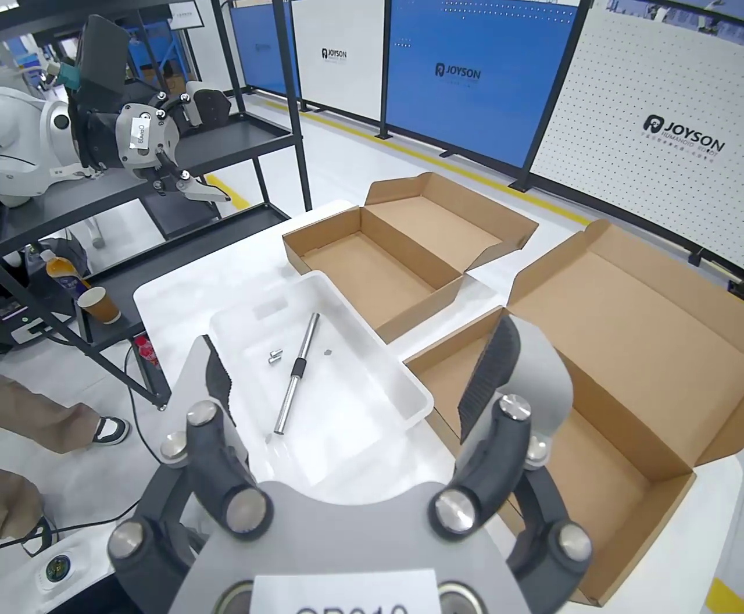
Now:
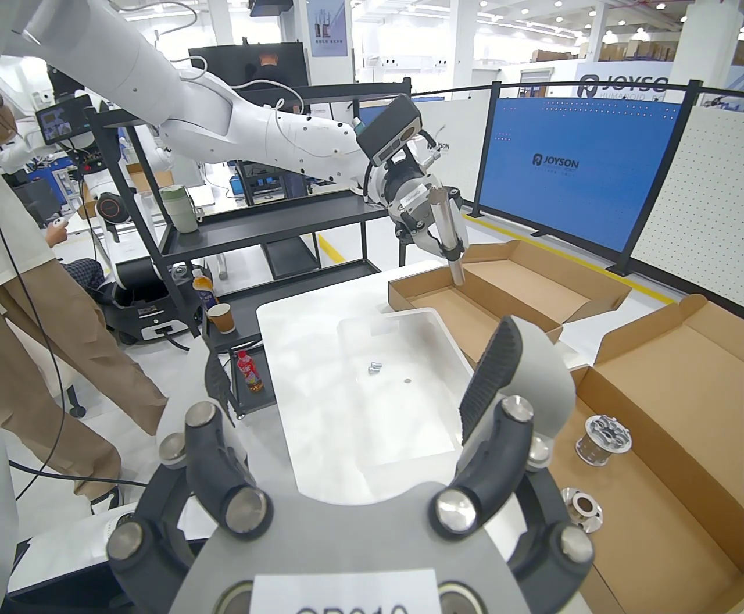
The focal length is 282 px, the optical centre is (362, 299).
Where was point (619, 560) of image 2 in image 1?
hidden
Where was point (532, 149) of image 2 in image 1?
[434, 57]
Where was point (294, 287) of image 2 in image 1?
[187, 249]
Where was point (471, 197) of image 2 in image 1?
[376, 116]
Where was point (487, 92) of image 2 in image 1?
out of view
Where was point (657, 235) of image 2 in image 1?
[553, 148]
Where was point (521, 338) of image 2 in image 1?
on the gripper
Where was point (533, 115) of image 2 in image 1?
[432, 16]
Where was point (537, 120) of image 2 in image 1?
[438, 22]
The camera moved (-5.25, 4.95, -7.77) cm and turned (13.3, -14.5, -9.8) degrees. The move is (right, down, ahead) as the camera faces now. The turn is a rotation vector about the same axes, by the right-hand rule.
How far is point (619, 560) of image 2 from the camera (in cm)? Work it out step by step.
In image 1: hidden, so can't triangulate
Depth ≈ 28.4 cm
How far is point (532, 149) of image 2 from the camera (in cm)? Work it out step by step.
In image 1: (434, 57)
Lens distortion: too large to triangulate
Depth ≈ 220.9 cm
